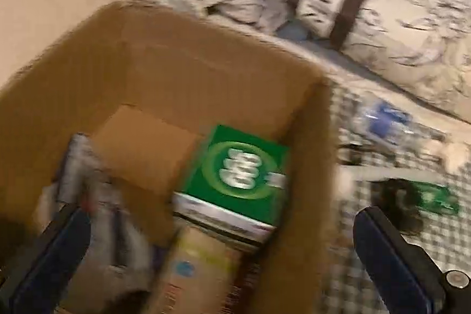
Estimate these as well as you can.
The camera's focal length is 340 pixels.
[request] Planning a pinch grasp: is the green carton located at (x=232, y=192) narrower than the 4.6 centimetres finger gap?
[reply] No.
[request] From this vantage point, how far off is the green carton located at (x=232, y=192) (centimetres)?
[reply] 25.8 centimetres.
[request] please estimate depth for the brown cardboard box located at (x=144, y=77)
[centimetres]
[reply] 37.4 centimetres.
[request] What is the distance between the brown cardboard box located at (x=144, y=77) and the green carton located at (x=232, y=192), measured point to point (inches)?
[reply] 7.2 inches.
